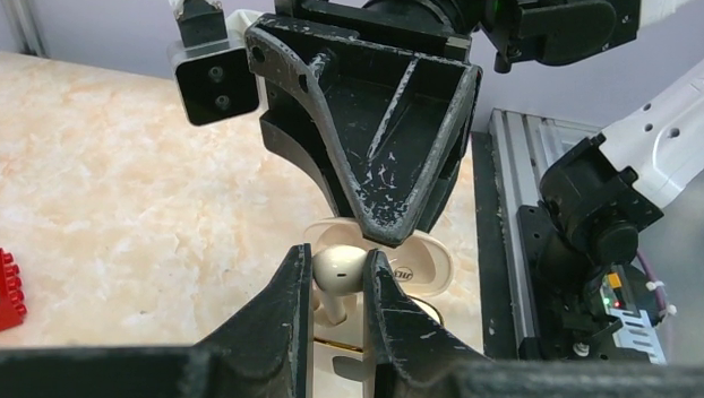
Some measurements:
[request] If you measured straight from the spot at (x=603, y=189) to the spot at (x=415, y=32) with a ruler, what would you get? Roughly is fine.
[reply] 10 inches
[request] Camera distance of the spot at (x=343, y=241)? Roughly is fine.
[reply] 6 inches
[request] Depth check: which is nearer the camera, the spot at (x=633, y=275) or the spot at (x=603, y=189)?
[reply] the spot at (x=603, y=189)
[request] I'd like to know the distance between the spot at (x=316, y=379) and the spot at (x=290, y=87). Roughly is fine.
[reply] 11 inches
